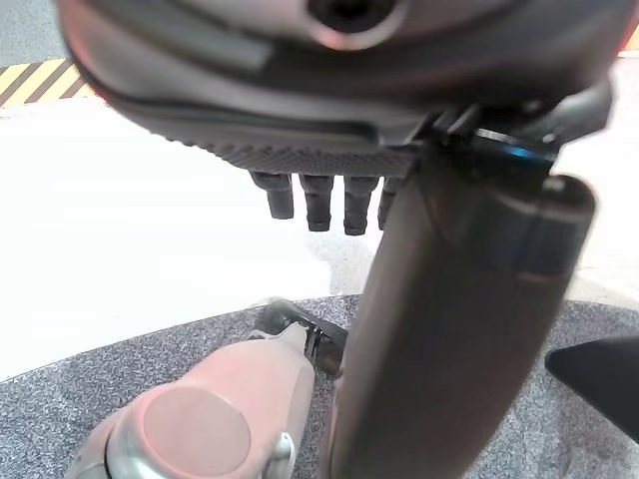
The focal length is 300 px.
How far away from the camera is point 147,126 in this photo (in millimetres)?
97

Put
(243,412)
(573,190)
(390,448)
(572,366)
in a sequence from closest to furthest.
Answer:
(573,190)
(390,448)
(243,412)
(572,366)

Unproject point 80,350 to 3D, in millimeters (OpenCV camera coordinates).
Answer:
(-398, 157, 476)

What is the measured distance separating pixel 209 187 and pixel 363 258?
0.295 metres

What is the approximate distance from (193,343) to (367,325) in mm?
482

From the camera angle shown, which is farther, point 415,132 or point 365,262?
point 365,262

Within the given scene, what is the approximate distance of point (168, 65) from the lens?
0.274 feet

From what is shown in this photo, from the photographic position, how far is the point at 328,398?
0.493 m

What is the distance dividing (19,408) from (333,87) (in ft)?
2.222

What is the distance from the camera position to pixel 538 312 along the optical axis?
0.235 ft

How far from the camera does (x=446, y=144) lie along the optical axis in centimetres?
7.6

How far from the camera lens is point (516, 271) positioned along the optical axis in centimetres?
7.0

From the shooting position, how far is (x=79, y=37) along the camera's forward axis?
0.080 meters

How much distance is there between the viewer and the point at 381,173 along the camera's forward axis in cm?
8.5

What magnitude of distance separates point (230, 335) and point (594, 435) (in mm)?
652

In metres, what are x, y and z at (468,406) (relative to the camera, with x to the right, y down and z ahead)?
(0.038, 0.043, 0.084)

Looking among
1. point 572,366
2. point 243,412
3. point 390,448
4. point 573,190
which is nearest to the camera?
point 573,190

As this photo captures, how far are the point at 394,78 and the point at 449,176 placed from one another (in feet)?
0.110

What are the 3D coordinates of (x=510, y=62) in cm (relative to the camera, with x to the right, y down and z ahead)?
(3.9, -4.1, 6.6)

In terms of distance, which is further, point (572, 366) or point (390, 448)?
point (572, 366)

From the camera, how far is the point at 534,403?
0.518 metres

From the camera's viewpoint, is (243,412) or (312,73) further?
(243,412)

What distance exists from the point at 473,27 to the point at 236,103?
0.067 metres
